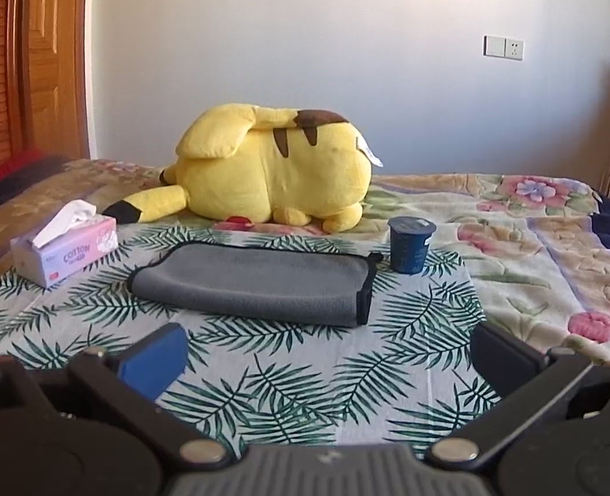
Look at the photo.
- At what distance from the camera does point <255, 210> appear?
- Approximately 80.0 cm
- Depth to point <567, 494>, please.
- Approximately 4.2 cm
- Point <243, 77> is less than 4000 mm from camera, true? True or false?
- True
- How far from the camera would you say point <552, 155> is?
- Approximately 160.4 cm
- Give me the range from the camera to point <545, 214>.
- Approximately 85.3 cm
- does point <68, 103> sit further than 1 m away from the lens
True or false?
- True
